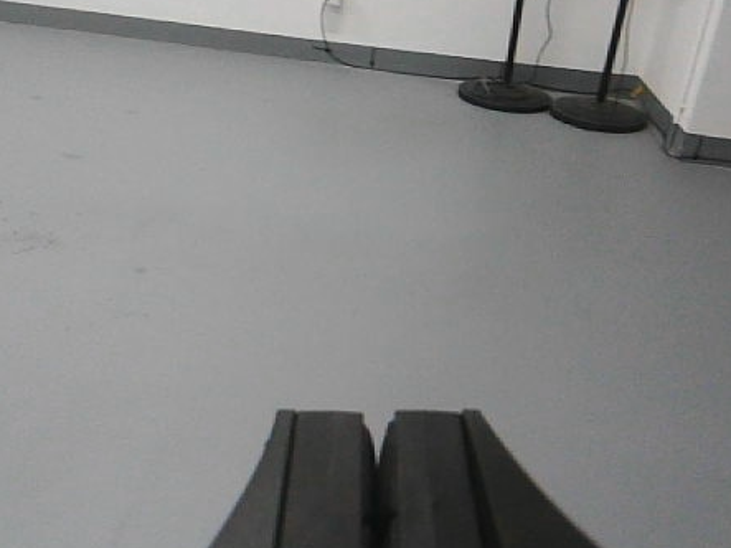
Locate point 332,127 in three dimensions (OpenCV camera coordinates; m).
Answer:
(-0.119, -0.521, 2.890)

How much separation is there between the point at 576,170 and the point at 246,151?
110.0 centimetres

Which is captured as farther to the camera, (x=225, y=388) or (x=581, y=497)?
(x=225, y=388)

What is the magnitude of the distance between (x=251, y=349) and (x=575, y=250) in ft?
3.245

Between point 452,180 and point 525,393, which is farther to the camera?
point 452,180

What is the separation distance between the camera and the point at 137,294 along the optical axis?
1.815 metres

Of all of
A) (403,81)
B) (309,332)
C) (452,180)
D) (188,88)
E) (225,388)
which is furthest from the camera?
(403,81)

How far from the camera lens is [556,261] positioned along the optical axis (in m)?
2.142

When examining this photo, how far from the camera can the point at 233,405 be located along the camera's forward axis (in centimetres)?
151.2

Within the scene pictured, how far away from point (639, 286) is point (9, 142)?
6.173ft

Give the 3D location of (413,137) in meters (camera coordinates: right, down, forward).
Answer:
(0.168, -0.485, 2.882)

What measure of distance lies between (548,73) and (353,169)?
4.497ft

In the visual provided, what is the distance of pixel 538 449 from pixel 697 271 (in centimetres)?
94.0

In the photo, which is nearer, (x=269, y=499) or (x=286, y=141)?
(x=269, y=499)

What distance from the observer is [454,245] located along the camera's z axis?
2165mm

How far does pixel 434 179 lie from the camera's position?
2.565 metres

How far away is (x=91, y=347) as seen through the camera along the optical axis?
1.631 meters

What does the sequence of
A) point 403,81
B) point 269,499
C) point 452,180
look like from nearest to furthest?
point 269,499
point 452,180
point 403,81

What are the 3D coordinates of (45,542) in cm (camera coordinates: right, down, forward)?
(-46.3, 38.8, 120.9)

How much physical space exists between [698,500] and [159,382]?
0.982 m

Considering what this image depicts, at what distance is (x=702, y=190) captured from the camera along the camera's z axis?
266.9 cm

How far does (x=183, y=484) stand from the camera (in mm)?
1330

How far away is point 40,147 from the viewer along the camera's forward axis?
2.491 m
